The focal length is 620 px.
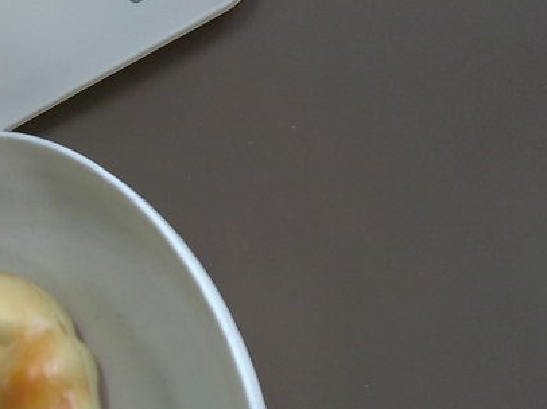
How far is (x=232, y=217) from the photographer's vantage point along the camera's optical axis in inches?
13.96

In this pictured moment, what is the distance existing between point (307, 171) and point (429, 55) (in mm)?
85

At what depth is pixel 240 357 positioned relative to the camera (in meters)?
0.17

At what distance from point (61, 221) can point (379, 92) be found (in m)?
0.19

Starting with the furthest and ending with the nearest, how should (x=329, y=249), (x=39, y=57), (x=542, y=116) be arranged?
(x=39, y=57) → (x=329, y=249) → (x=542, y=116)

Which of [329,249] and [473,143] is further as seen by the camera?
[329,249]

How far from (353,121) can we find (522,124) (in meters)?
0.08

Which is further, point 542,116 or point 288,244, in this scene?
point 288,244

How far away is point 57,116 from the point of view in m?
0.39

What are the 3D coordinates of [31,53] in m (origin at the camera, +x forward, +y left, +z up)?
(0.400, 0.157, 0.098)

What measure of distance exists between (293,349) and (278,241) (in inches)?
2.36

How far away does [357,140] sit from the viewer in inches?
13.11

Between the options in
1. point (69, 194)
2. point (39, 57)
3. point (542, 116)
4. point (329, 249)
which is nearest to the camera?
point (69, 194)

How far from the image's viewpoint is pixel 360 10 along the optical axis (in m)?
0.33

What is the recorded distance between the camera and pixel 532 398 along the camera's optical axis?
0.994ft

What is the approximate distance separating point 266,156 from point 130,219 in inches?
6.83

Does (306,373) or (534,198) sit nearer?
(534,198)

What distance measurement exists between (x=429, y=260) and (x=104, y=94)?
217 mm

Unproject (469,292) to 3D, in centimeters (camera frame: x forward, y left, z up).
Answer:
(31.3, -9.7, -4.4)

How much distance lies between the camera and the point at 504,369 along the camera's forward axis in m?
0.31

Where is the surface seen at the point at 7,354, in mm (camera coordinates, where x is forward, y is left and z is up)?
(191, 83, -47)

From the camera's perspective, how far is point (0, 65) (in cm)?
40.8

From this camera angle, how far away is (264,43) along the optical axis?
1.151 feet
